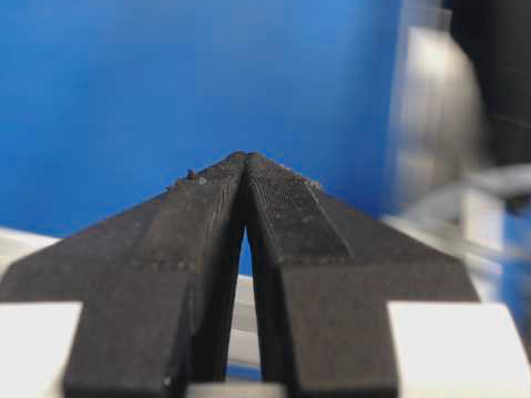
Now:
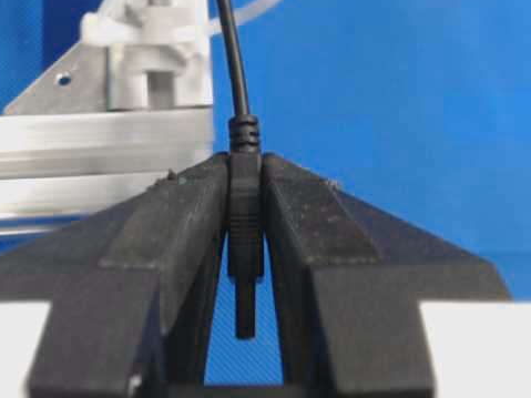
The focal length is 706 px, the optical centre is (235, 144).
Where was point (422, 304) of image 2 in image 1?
on the gripper
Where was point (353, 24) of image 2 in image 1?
out of view
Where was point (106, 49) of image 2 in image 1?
hidden
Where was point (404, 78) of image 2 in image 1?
out of view
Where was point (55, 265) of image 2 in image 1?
on the gripper
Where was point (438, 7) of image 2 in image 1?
out of view
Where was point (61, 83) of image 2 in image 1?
hidden
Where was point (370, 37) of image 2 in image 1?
out of view
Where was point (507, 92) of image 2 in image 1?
out of view
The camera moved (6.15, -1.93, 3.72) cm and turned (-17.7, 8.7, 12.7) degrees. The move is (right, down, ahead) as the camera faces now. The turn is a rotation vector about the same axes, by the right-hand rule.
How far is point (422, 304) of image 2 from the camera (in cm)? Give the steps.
In image 1: it moves with the camera, so can't triangulate
Depth: about 7.0 cm
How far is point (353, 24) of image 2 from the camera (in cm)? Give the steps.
In image 1: out of view, so can't triangulate
Depth: about 24.5 cm
